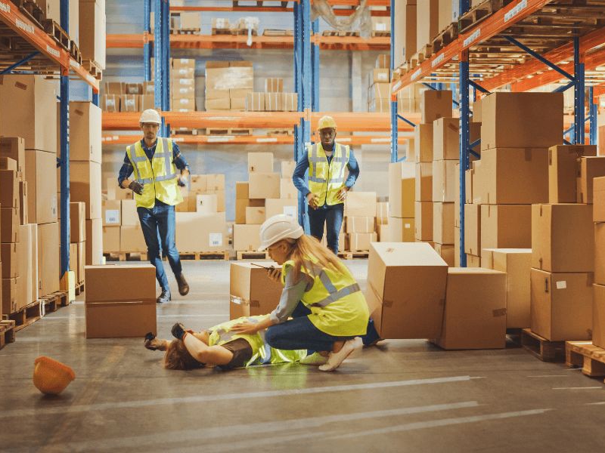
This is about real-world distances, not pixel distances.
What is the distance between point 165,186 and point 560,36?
4343 millimetres

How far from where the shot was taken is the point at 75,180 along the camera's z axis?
8996 mm

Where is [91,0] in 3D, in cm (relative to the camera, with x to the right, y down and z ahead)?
(-267, -286, 932)

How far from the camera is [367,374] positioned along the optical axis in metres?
4.70

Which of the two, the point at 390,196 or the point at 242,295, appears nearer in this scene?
the point at 242,295

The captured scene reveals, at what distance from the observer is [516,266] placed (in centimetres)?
568

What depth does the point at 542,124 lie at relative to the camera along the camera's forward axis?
645 centimetres

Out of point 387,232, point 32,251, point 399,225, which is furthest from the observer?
point 387,232

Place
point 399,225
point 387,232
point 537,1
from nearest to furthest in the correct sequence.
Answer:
point 537,1
point 399,225
point 387,232

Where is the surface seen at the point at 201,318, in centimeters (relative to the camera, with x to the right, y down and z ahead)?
(-94, 86, 688)

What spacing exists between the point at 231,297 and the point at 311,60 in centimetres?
1025

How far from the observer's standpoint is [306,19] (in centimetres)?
1436

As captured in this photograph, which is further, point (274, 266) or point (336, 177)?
point (336, 177)

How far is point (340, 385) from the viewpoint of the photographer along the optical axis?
441 centimetres

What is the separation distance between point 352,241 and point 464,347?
8210 mm

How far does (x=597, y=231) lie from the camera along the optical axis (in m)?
4.79

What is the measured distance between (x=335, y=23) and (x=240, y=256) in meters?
5.92

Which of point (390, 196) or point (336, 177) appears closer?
point (336, 177)

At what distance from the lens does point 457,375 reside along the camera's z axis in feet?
15.3

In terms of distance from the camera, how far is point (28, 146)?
707cm

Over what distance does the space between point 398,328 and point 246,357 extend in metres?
1.30

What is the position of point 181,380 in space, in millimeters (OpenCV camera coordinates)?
(-747, 947, 4546)

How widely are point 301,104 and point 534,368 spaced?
10554 mm
